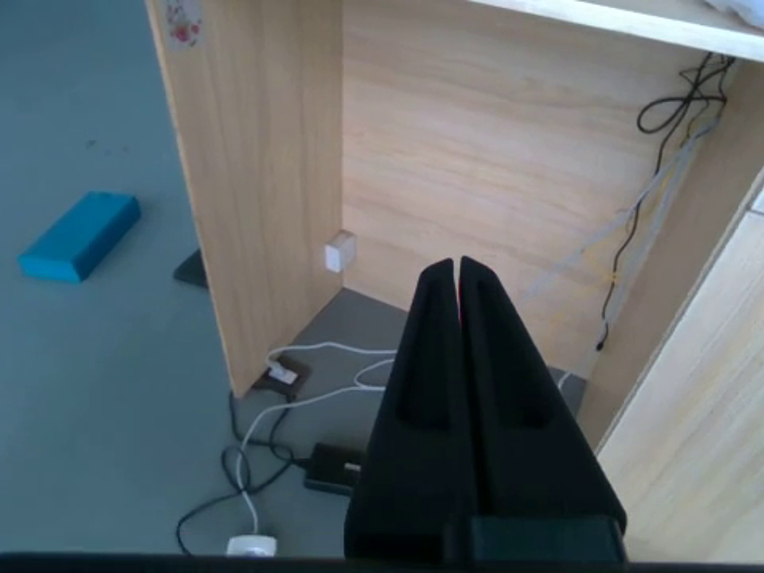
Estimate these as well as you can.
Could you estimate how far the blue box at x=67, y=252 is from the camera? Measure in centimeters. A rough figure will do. 142cm
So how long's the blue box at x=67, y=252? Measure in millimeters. 327mm
